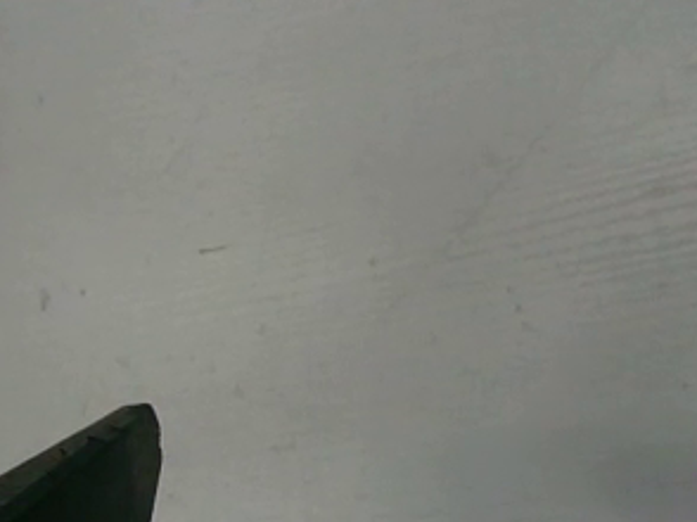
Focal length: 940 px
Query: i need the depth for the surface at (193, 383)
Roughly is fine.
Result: 285 millimeters
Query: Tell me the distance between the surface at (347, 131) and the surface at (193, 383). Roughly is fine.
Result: 88 millimeters
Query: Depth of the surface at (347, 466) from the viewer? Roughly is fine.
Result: 265 millimeters
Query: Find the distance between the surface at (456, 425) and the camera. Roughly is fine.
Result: 254 millimeters
